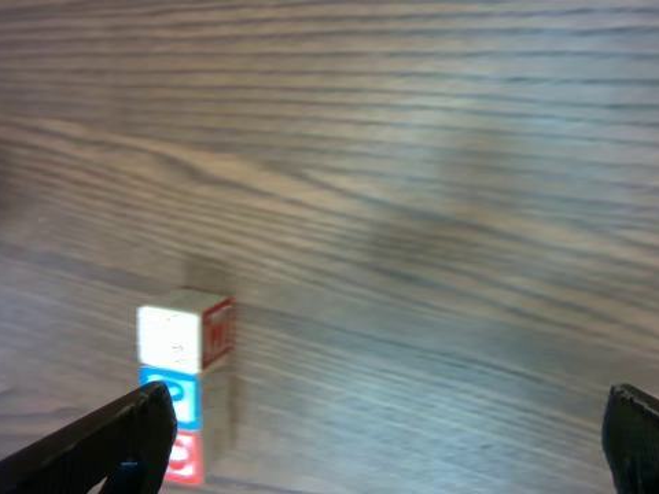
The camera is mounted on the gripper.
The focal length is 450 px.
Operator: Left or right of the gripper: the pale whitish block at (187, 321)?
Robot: Left
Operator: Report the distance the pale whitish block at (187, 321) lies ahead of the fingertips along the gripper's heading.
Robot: Roughly 3.8 in
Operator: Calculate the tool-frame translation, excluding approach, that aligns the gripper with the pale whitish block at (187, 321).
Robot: Left 3.6 in; down 1.8 in
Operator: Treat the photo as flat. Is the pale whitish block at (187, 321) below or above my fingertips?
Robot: Above
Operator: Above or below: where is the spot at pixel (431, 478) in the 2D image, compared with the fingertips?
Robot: Below
